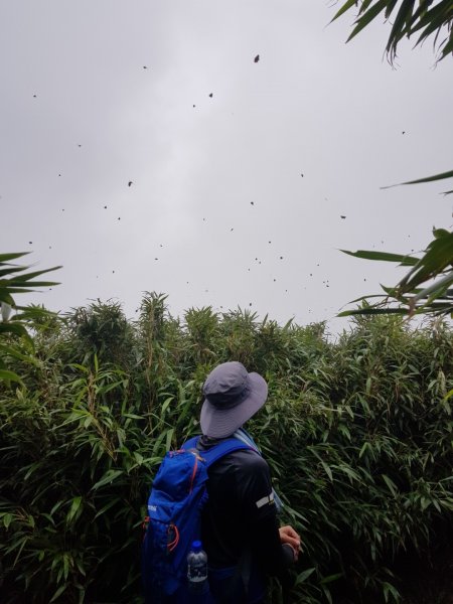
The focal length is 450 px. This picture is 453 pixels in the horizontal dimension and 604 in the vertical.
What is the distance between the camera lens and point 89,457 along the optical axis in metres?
2.25

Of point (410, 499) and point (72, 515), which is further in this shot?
point (410, 499)

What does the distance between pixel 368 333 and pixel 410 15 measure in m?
1.95

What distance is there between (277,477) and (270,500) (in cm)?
108

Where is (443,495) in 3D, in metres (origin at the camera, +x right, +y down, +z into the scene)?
(1.31, 1.17, 2.69)

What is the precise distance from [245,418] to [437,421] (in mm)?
1882

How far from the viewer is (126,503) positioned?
6.97 feet

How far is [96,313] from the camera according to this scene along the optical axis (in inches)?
109

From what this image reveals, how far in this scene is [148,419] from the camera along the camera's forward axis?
2.47m

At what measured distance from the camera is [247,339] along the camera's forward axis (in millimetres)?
2955

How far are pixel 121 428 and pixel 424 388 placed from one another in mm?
1980

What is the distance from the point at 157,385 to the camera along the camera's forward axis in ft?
8.46

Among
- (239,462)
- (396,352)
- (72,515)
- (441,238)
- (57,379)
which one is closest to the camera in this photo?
(441,238)

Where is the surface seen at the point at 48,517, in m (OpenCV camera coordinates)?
(-0.81, 0.99, 2.04)

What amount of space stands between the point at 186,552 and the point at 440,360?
7.36 ft

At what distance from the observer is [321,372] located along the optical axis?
114 inches

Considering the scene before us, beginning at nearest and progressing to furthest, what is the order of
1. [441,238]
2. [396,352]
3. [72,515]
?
[441,238]
[72,515]
[396,352]

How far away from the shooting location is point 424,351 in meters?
3.08

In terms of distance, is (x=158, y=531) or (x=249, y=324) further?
(x=249, y=324)

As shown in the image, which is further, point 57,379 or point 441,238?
point 57,379

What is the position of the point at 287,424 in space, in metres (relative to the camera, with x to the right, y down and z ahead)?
(0.34, 0.68, 2.47)

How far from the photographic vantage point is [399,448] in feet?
9.16

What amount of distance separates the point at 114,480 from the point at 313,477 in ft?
3.49
